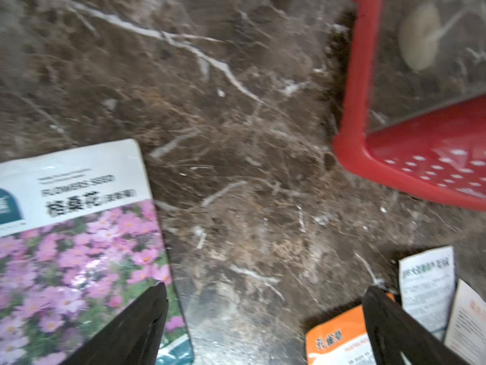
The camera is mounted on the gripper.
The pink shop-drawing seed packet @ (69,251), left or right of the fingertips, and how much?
130 mm to the left
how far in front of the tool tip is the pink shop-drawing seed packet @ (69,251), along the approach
approx. 41 mm
